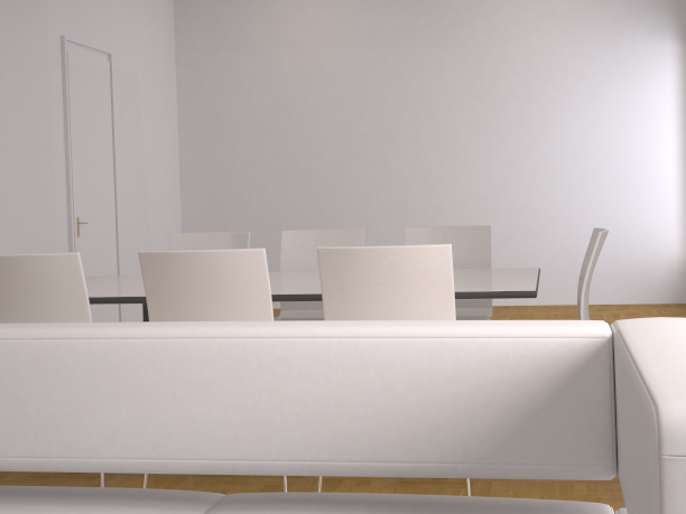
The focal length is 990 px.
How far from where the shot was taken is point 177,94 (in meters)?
10.3

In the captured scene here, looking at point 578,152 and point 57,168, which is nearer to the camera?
point 57,168

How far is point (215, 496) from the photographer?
77.6 inches

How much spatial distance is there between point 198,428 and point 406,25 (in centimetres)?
841

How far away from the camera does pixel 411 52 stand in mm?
9767

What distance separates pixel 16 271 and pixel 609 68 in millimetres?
7061

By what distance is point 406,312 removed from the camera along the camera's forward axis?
3.48 metres

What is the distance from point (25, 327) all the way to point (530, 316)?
23.7 ft

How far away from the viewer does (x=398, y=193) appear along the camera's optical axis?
32.4 ft

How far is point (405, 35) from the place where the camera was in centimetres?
978

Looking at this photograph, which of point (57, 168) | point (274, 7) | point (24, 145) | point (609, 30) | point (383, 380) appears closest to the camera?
point (383, 380)

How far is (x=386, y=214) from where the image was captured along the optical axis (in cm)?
993

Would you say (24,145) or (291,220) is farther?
(291,220)

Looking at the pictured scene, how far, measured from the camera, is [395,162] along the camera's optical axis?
987cm

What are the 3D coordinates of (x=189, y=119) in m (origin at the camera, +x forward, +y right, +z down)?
(10.28, -1.57, -1.42)

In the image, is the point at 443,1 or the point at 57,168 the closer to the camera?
the point at 57,168

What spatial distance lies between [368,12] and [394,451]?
8.55m

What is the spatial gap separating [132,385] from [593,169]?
8190 millimetres

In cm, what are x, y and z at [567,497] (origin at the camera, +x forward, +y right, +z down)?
(355, 80, 86)

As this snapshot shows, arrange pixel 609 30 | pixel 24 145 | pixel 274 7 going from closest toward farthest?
pixel 24 145 < pixel 609 30 < pixel 274 7

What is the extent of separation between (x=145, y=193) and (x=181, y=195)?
35.3 inches

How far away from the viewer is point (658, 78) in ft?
30.5

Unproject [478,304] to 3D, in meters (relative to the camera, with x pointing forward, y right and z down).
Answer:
(5.35, 0.73, 0.25)
